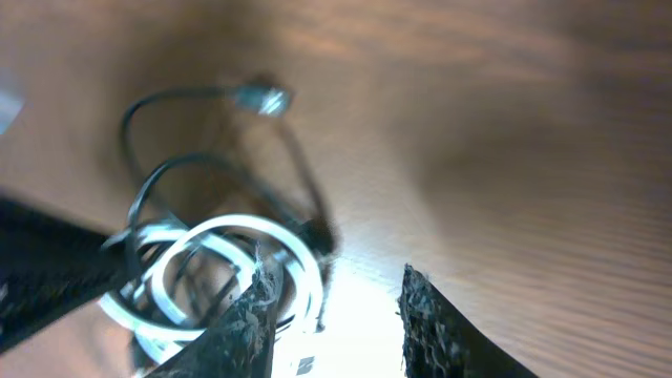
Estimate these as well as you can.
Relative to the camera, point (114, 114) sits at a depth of 25 centimetres.
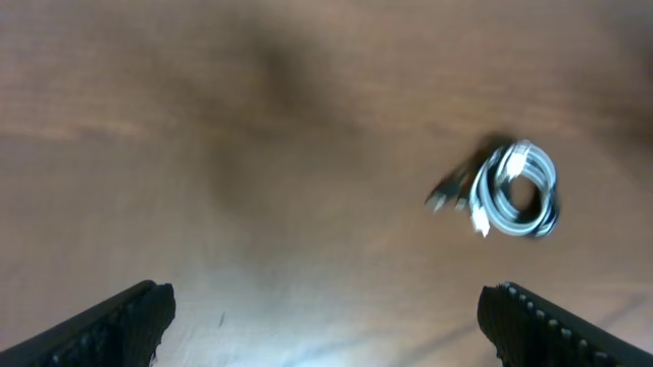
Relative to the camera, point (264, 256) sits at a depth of 28 centimetres.
